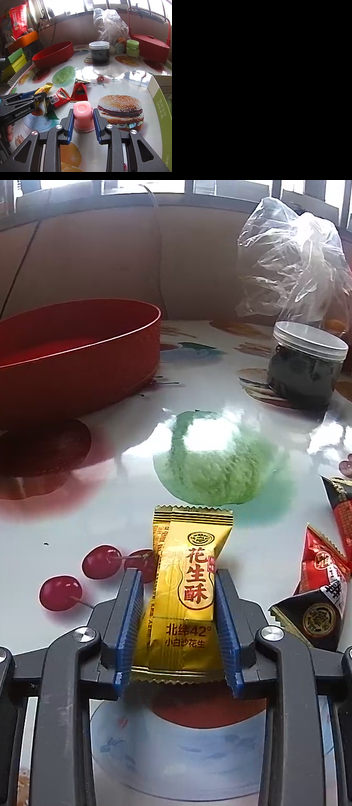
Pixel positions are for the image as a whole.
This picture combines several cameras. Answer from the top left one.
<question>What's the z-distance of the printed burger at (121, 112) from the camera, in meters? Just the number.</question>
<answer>0.133</answer>
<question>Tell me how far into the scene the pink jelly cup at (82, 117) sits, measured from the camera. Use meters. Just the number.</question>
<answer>0.101</answer>
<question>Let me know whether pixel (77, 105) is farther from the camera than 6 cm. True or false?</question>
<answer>true</answer>
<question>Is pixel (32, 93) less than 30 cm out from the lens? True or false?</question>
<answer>true</answer>
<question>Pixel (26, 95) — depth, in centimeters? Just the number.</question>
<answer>16.7</answer>
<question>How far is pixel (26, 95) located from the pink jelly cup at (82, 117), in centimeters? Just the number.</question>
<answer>16.2</answer>
